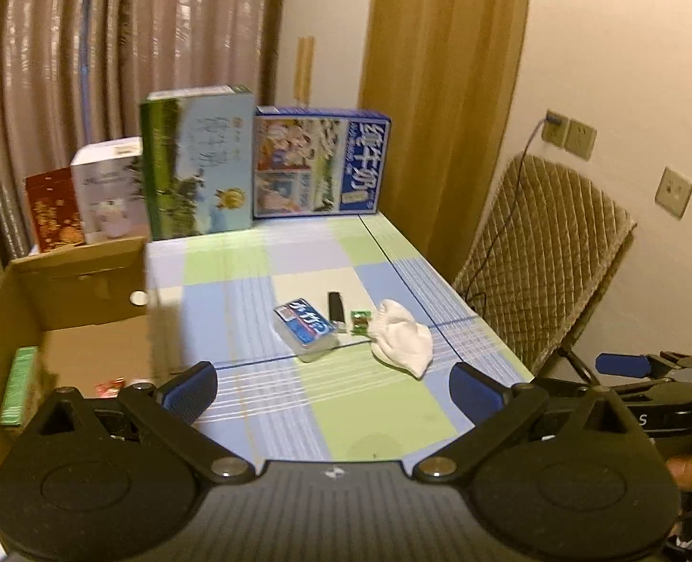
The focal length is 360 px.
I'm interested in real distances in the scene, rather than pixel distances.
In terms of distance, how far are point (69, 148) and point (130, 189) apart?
106.8 cm

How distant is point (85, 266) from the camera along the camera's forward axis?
371 mm

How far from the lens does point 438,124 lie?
85.6 centimetres

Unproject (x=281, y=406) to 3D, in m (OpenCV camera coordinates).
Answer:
(-0.073, 0.144, 0.388)

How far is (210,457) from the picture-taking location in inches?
2.44

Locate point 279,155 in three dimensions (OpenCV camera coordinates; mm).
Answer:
(-130, -247, 662)

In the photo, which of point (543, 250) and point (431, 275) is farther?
point (543, 250)

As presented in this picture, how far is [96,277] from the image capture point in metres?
0.389

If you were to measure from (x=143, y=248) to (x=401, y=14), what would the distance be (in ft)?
2.384

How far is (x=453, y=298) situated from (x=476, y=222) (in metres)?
0.648

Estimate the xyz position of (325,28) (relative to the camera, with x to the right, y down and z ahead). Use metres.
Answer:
(-0.051, -0.715, 0.821)

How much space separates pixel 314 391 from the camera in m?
0.413

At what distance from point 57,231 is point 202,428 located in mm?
494

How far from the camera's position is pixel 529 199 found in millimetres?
867

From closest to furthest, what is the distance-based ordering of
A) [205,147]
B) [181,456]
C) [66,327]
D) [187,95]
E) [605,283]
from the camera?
[181,456], [66,327], [187,95], [205,147], [605,283]

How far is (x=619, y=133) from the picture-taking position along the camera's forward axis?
2.023 feet

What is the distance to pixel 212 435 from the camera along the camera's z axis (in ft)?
1.115

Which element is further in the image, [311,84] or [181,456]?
[311,84]

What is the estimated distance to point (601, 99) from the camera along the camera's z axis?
632mm

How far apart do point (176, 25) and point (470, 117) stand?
1159mm

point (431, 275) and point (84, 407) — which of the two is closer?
point (84, 407)

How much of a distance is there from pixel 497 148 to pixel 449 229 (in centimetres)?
30.6

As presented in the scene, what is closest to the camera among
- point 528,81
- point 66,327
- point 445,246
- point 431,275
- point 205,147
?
point 66,327
